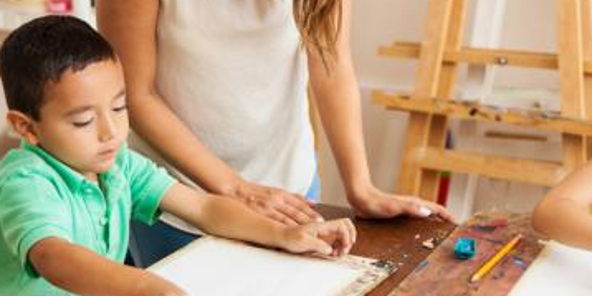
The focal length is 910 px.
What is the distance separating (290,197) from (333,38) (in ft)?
0.98

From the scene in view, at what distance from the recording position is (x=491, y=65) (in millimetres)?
2364

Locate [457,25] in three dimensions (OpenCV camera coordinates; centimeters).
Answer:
(43, -33, 238)

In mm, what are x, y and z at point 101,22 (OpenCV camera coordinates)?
(-299, -194, 1423)

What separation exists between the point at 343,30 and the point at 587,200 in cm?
51

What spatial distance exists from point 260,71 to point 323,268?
447mm

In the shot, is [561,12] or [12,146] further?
[12,146]

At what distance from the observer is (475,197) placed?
2.66m

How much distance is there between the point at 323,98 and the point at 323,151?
4.12 ft

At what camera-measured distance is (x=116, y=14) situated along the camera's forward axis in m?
1.39

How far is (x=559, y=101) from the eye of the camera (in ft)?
7.70

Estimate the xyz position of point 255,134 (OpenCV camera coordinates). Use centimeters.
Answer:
(-7, -2, 154)

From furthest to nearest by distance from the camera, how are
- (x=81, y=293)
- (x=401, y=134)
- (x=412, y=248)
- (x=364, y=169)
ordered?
(x=401, y=134)
(x=364, y=169)
(x=412, y=248)
(x=81, y=293)

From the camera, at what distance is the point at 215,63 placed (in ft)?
4.79

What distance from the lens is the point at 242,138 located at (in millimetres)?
1529

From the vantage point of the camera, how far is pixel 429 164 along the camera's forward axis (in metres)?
2.39

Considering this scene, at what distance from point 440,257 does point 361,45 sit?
1.63m

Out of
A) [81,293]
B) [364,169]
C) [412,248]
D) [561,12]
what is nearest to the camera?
[81,293]

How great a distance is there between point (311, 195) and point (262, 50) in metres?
0.31

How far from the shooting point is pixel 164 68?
1472 mm

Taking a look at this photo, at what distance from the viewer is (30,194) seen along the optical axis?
1.12 metres

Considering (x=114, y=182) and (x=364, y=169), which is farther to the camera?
(x=364, y=169)

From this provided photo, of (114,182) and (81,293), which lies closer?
(81,293)
